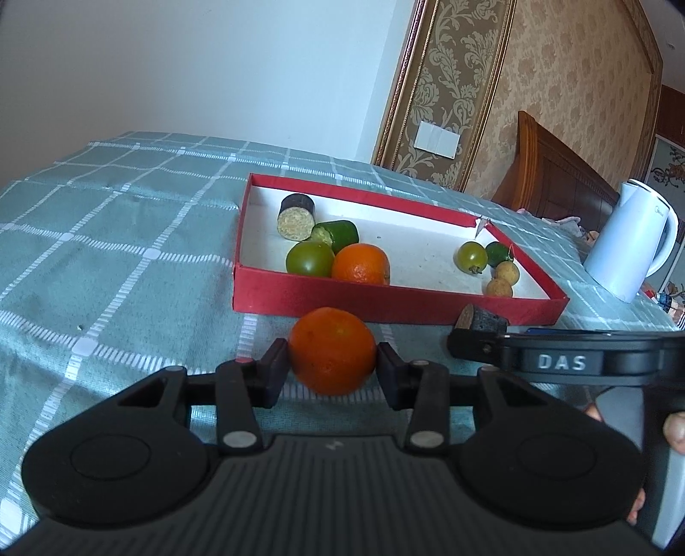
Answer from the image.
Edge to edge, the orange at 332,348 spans 4.0 cm.
